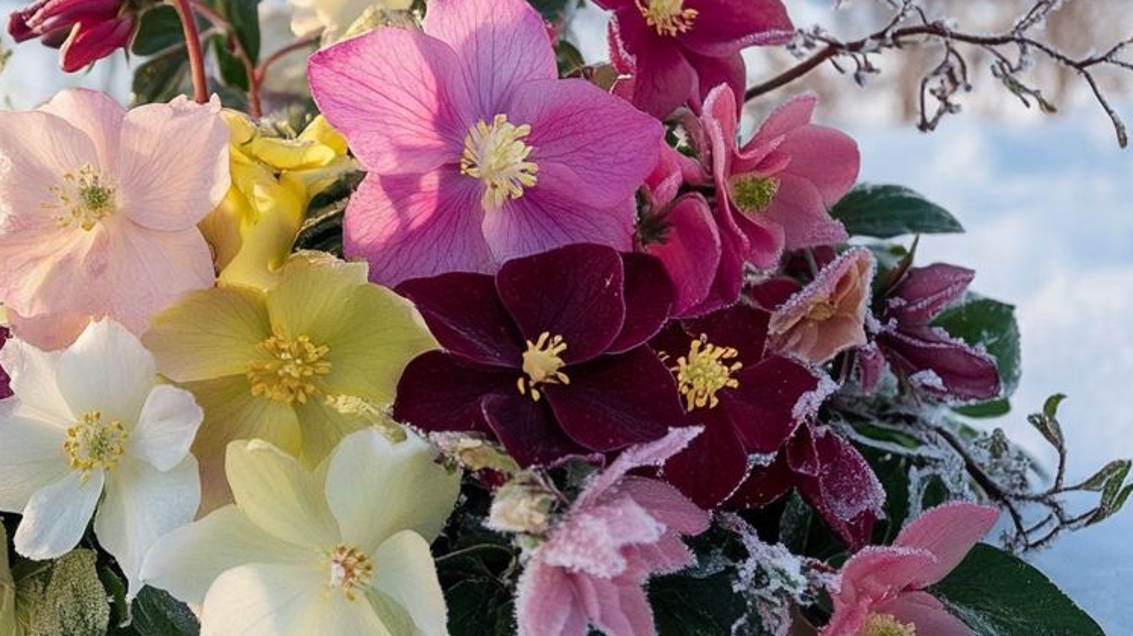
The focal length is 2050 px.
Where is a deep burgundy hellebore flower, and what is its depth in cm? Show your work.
Position in the image: (542, 352)
Opposite edges: (404, 368), (655, 334)
Size in the image = sqrt((655 - 404)^2 + (368 - 334)^2) = 253 px
Actual size ≈ 5.2 cm
Depth = focal length * actual size / size in the image = 2050 * 5.2 / 253 = 42.1 cm
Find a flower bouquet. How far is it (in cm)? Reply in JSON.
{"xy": [389, 346], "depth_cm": 43.5}
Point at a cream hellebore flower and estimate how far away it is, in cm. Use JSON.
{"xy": [321, 579], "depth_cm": 42.4}
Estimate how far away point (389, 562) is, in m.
0.414
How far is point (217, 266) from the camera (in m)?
0.447
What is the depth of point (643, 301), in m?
0.428
